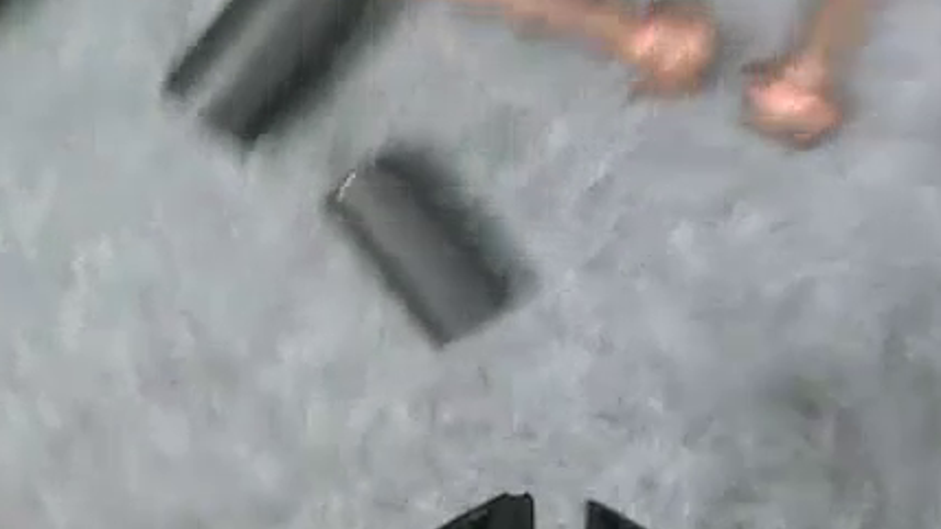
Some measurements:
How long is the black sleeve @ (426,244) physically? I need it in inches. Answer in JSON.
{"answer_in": 1.5}
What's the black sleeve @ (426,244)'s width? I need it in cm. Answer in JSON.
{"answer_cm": 2.2}
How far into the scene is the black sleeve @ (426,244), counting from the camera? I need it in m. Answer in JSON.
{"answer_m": 0.186}
